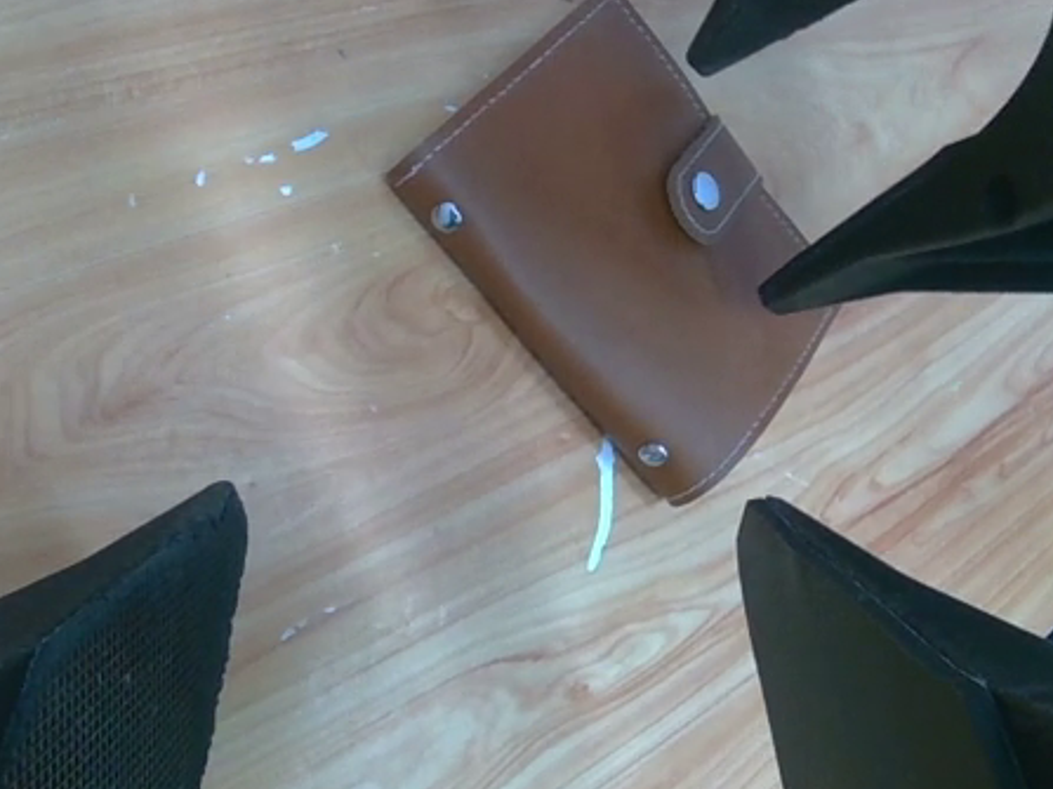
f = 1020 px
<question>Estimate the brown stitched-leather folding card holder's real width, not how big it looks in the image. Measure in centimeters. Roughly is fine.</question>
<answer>10 centimetres.</answer>
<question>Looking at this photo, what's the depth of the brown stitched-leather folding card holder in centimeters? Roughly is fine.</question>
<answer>24 centimetres.</answer>
